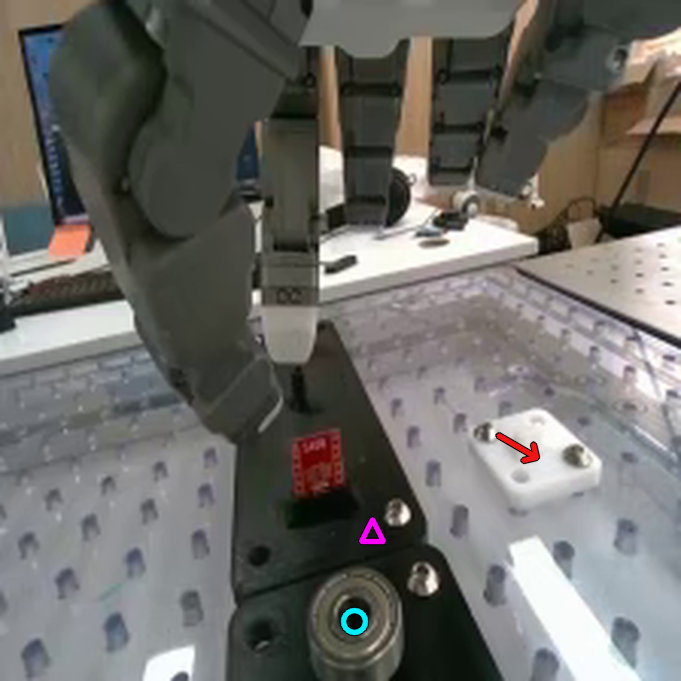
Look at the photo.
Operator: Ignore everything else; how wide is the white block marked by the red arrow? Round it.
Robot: approx. 4 centimetres
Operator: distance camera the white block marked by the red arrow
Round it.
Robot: approx. 17 centimetres
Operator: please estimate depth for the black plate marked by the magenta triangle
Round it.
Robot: approx. 15 centimetres
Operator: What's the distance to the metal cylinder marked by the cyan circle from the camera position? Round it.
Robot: approx. 11 centimetres
